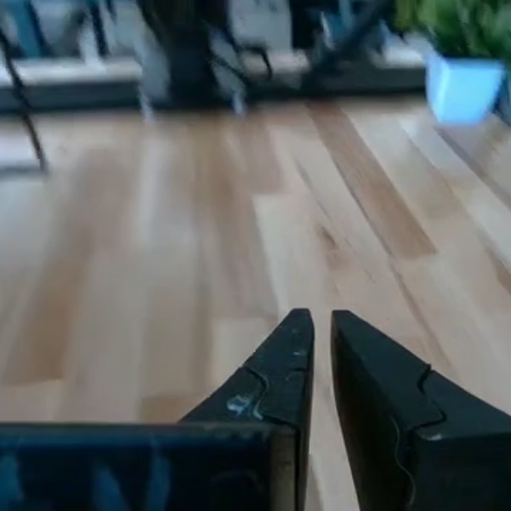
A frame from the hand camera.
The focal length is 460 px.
Input: Would the white pot located at x=466, y=80 make it through a 40 mm-wide passage?
[a] Yes
[b] No
Output: [b]
